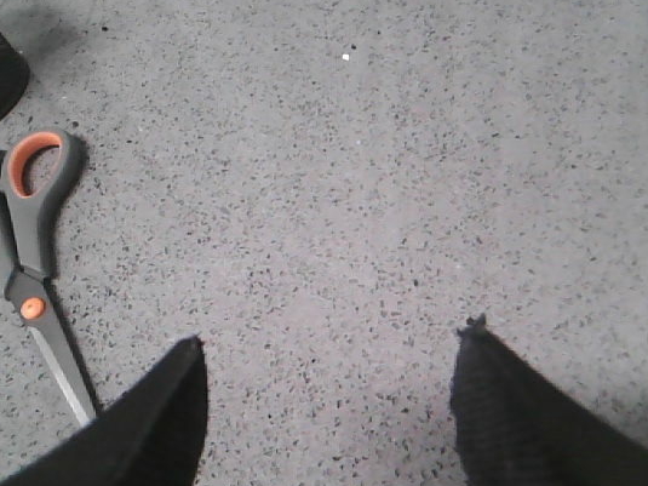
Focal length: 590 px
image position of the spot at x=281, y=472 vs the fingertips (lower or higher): lower
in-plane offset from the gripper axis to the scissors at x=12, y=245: left 15.4 centimetres; down 4.4 centimetres
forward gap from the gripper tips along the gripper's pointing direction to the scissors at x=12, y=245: 17.0 centimetres
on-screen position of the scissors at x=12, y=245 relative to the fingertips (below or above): above
